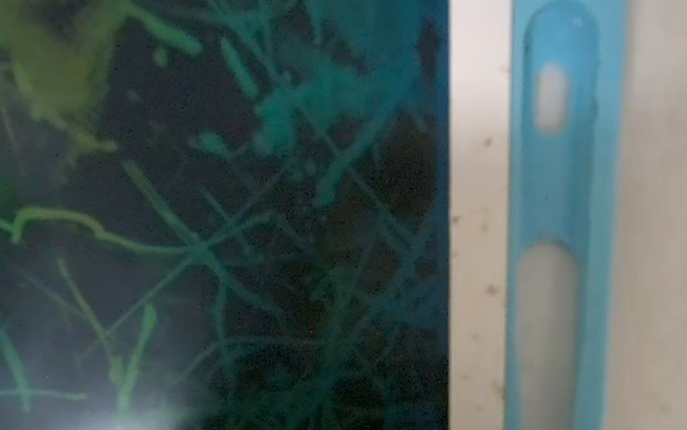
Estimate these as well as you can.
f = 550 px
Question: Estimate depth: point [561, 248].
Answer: approx. 8.3cm

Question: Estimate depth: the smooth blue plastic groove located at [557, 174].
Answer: approx. 8.3cm

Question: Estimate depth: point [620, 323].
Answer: approx. 8.6cm

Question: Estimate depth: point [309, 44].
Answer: approx. 8.3cm

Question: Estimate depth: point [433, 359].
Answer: approx. 8.5cm

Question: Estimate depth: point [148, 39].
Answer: approx. 8.4cm

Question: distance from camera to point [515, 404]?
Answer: approx. 8.6cm

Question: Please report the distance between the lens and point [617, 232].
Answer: approx. 8.5cm

